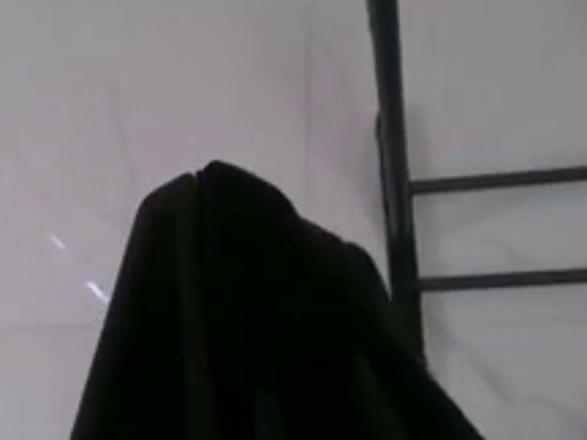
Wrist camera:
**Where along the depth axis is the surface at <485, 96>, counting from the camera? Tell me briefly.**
Looks like 1.33 m.

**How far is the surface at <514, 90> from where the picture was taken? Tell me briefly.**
1.33 m.

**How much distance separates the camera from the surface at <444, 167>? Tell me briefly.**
Close to 1.29 m.

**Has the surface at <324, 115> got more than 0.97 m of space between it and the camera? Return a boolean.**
True

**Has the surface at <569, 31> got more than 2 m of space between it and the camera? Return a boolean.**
False

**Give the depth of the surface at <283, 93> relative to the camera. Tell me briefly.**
1.37 m, roughly.

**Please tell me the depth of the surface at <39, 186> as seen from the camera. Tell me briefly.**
Around 1.36 m.

